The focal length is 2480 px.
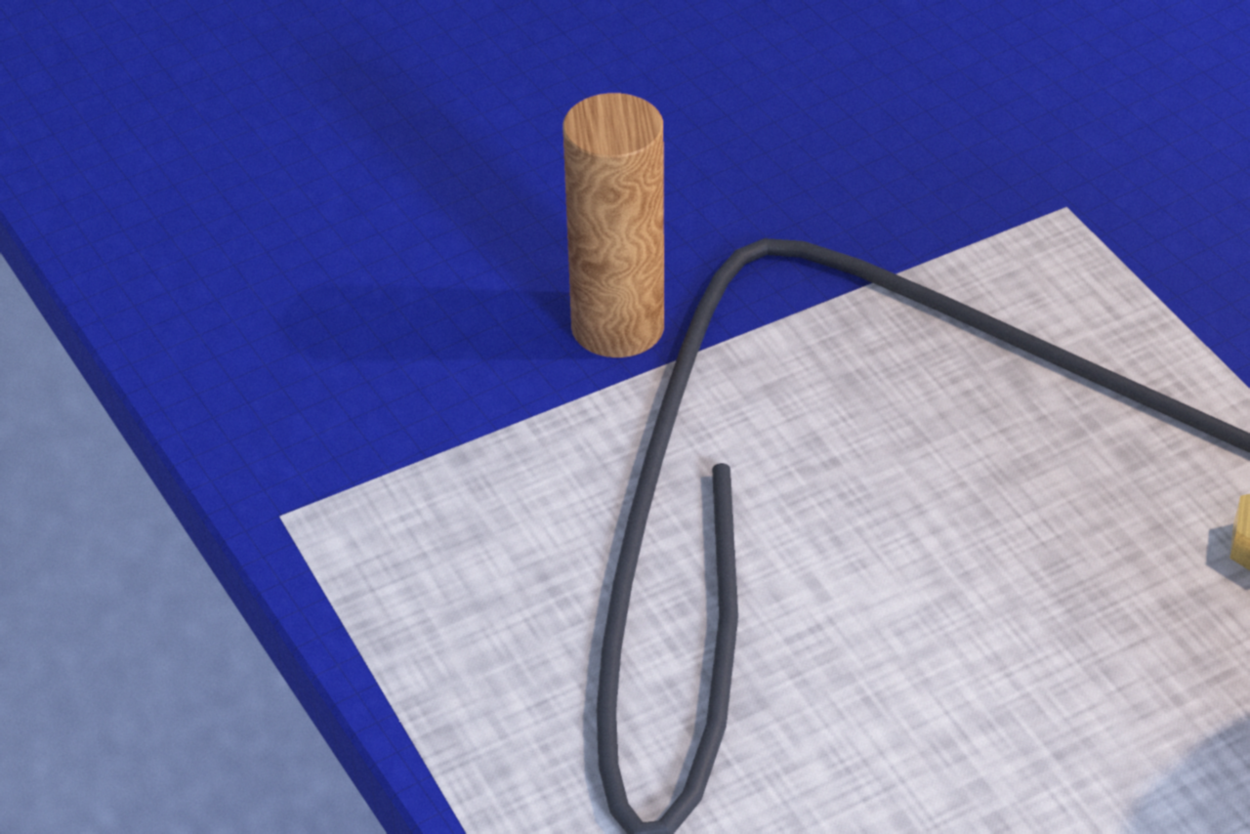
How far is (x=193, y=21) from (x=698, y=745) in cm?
40.5

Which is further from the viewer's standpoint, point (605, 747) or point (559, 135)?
point (559, 135)

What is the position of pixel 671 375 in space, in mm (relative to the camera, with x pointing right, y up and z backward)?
(16, 14, -833)

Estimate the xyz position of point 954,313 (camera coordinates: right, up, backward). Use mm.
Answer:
(113, 35, -852)

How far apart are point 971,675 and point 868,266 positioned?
0.177 metres

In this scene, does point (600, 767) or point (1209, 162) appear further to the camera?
point (1209, 162)

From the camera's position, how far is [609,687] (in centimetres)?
74.1

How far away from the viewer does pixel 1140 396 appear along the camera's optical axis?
0.823m

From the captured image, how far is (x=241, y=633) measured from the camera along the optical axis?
72.00 inches

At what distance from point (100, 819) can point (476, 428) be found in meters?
0.985

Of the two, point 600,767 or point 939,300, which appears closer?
point 600,767

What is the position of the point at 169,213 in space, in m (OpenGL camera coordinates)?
(-0.165, 0.074, -0.901)

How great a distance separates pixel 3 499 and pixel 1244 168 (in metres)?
1.248

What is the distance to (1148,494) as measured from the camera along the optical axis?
79.9cm

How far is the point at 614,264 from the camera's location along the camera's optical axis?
2.671 ft

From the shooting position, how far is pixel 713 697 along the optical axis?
0.738 metres

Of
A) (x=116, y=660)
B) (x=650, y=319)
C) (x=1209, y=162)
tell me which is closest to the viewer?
(x=650, y=319)

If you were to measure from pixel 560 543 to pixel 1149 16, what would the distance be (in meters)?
0.353

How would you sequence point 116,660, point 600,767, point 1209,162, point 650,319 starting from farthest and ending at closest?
1. point 116,660
2. point 1209,162
3. point 650,319
4. point 600,767

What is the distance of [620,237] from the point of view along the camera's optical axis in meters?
0.806

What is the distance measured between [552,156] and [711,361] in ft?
0.402

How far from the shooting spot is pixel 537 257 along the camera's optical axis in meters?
0.882

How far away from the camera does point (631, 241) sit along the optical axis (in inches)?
31.82
